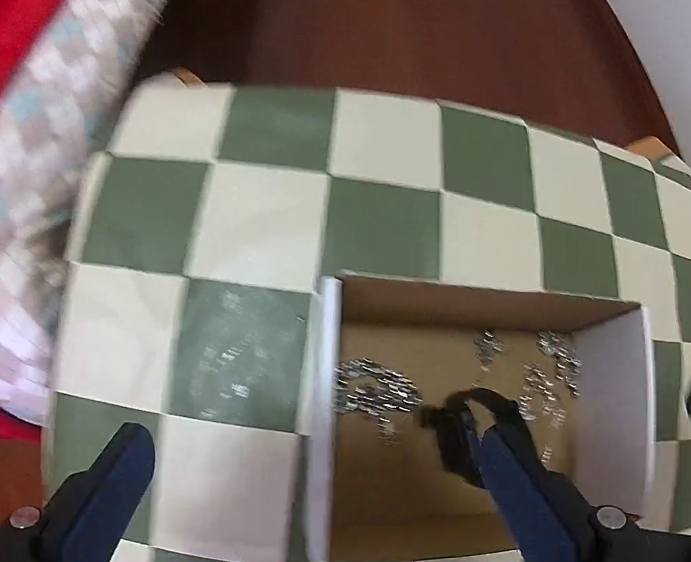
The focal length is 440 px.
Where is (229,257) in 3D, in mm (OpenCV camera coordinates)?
(-68, -14, 249)

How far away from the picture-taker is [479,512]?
8.91 inches

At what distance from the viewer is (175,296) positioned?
238 mm

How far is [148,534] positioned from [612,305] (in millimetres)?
288

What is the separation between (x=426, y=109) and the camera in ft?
0.990

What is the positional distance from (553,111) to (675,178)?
709mm

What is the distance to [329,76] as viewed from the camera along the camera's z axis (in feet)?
2.807

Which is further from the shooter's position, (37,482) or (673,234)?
(37,482)

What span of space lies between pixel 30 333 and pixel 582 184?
418 mm

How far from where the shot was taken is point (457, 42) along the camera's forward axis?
0.957m

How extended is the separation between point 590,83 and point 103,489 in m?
1.358

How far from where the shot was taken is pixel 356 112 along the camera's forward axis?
0.292 m

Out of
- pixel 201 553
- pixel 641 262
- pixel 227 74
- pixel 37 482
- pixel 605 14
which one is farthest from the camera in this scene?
pixel 605 14

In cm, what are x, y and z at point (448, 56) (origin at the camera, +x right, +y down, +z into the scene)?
(25.7, -54.5, 93.4)

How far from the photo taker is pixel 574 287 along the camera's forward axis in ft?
0.914

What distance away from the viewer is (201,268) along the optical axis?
0.245m

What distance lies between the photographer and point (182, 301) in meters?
0.237

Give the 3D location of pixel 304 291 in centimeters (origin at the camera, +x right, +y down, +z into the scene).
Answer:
(-2.4, 0.6, 25.0)

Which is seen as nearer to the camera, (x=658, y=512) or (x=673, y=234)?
(x=658, y=512)

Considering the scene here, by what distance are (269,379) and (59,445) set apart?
0.135m

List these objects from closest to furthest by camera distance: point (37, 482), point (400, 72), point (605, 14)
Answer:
1. point (37, 482)
2. point (400, 72)
3. point (605, 14)

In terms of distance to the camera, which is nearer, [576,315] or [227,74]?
[576,315]

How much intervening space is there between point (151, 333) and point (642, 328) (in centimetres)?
27.9
